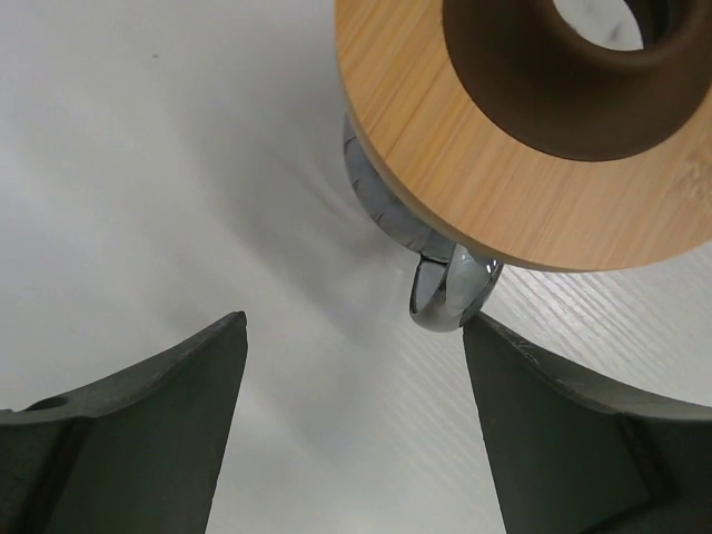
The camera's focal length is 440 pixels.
| the point at 275,368 camera distance | 203 millimetres |
| range to the flat amber disc at pixel 501,179 | 106 millimetres |
| the flat amber disc at pixel 501,179 → the point at 569,325 length | 130 millimetres |
| more distant of the point at 569,325 / the point at 482,401 | the point at 569,325 |
| the point at 492,131 z-depth | 106 millimetres |
